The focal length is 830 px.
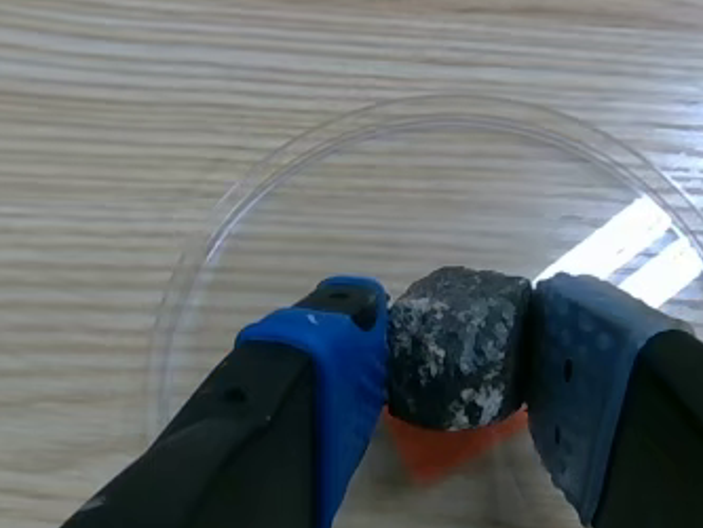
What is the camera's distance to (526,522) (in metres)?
0.123

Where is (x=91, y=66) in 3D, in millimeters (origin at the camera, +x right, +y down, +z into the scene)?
(-45, -34, 149)

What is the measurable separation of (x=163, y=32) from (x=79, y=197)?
3.3 cm

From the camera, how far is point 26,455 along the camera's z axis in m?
0.131

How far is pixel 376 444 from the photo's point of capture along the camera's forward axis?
5.00 inches

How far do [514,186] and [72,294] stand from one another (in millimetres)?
75

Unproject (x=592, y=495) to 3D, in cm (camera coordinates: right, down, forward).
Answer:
(3.6, 3.4, 12.0)

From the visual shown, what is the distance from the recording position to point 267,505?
0.099 m

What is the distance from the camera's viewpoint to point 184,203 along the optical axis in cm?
14.1

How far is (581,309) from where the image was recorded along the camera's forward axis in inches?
4.72

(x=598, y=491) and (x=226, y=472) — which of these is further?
(x=598, y=491)

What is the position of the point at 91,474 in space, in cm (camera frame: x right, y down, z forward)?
(-4.0, 3.3, 12.9)

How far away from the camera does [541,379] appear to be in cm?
13.4

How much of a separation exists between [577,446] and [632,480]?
0.54 inches

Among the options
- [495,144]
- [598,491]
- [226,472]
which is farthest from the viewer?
[495,144]

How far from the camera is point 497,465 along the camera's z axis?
125mm

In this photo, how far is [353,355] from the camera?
0.120 m

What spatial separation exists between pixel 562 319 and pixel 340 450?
0.039 metres

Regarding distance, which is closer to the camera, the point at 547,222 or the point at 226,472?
the point at 226,472

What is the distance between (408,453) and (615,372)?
0.035 meters

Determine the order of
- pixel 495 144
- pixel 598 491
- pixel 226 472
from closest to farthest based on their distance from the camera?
pixel 226 472, pixel 598 491, pixel 495 144

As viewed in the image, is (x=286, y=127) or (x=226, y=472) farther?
(x=286, y=127)

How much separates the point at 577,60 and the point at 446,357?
2.25 inches
